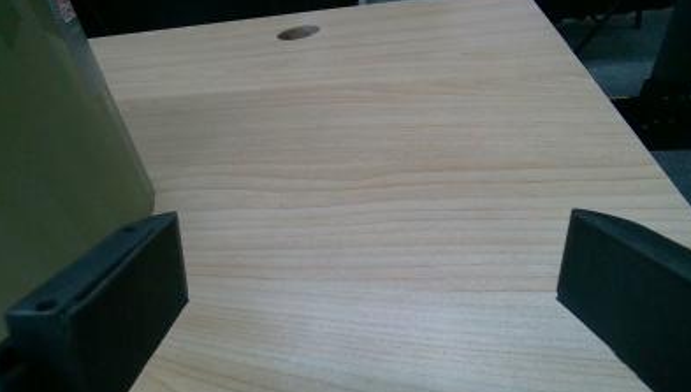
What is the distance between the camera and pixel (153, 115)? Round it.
Estimated at 31 cm.

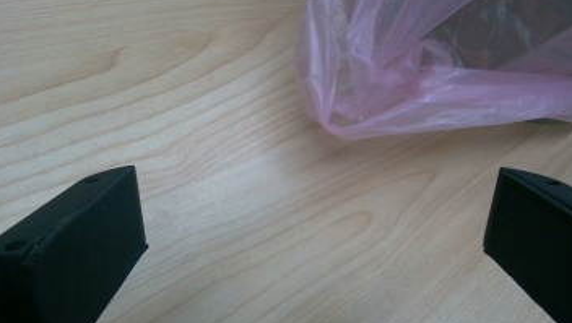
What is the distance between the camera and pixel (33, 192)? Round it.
Estimated at 12 cm.

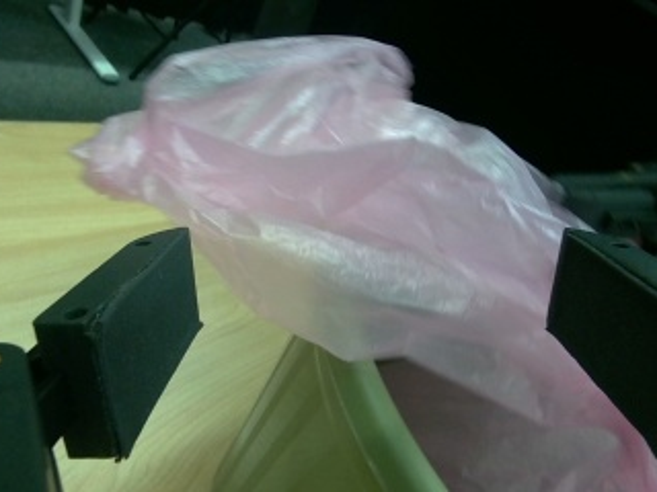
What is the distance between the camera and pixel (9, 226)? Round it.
Estimated at 32 cm.

